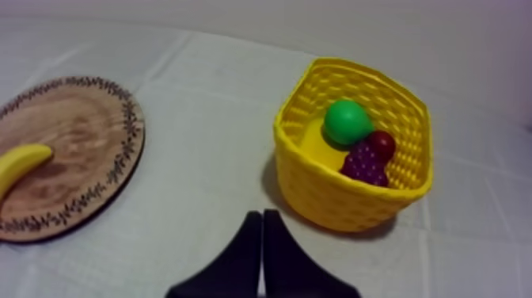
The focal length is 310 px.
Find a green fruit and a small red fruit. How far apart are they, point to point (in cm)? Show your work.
Green fruit: pixel (346, 121), depth ≈ 41.6 cm
Small red fruit: pixel (382, 144), depth ≈ 40.1 cm
Offset across the image ≈ 5.8 cm
Depth offset = 41.6 - 40.1 = 1.5 cm
Distance = sqrt(offset across the image^2 + depth offset^2) = sqrt(5.8^2 + 1.5^2) = 6.0 cm
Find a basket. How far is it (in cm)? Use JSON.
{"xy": [332, 194], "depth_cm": 28.9}
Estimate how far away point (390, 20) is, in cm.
56.4
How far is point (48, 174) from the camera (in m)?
0.32
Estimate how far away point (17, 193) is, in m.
0.29
